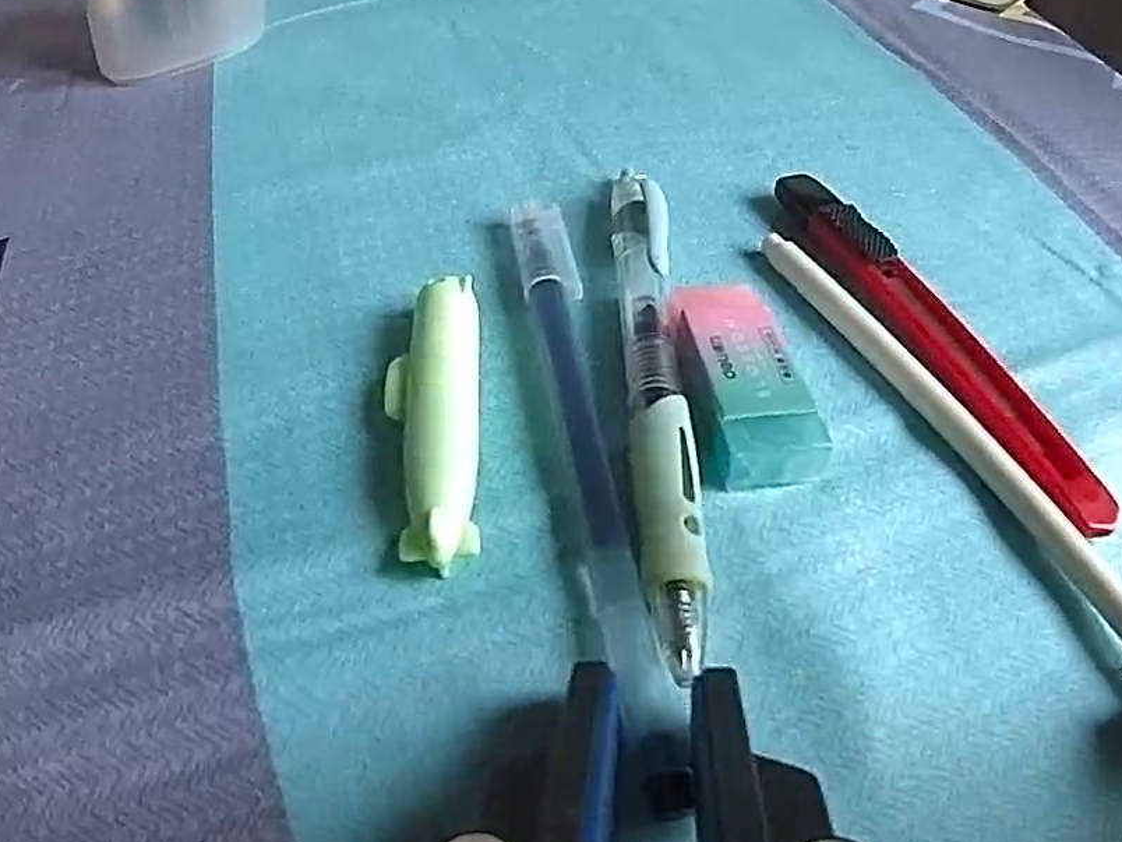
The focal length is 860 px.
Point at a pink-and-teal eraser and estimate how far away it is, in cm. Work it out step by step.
Pixel: (750, 391)
Endpoints: (691, 396), (799, 372)
Size in pixels = sqrt((799 - 691)^2 + (396 - 372)^2) = 111 px
Physical size ≈ 2.2 cm
Depth = focal length * physical size / size in pixels = 860 * 2.2 / 111 = 17.0 cm
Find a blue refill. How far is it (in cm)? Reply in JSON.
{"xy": [558, 363], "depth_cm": 16.9}
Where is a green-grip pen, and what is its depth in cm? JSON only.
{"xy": [663, 461], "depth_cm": 14.5}
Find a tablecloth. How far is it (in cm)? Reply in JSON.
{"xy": [412, 28], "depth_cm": 26.3}
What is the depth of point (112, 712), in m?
0.11
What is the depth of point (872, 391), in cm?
17.9
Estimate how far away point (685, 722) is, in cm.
12.7
